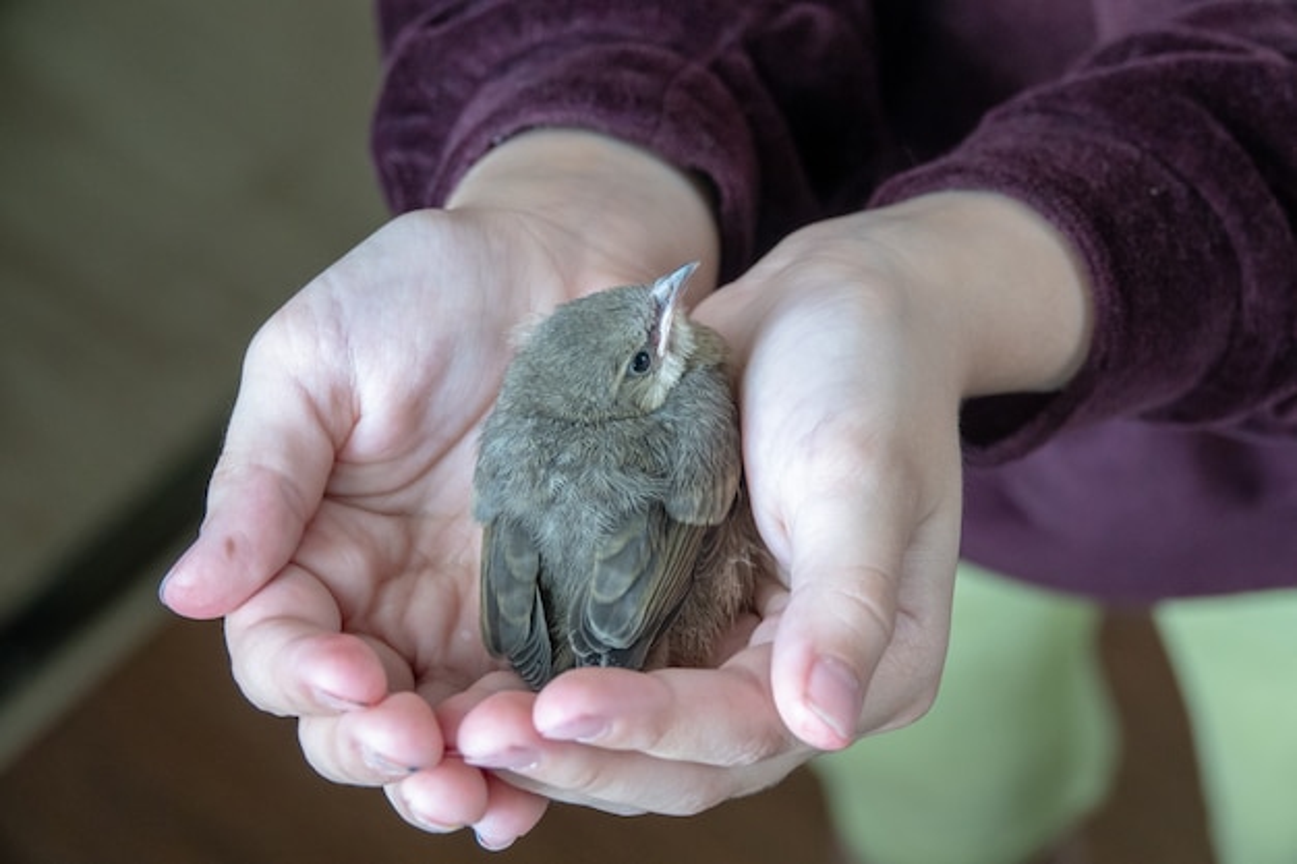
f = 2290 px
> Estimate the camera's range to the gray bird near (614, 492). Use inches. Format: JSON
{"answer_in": 19.5}
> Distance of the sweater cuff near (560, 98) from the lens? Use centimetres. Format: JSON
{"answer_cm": 54.6}
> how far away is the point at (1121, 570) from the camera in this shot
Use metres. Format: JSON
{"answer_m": 0.629}
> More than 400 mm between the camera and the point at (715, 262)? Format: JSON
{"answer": true}
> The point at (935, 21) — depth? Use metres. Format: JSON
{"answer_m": 0.610}
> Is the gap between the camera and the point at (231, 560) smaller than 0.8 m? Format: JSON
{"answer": true}
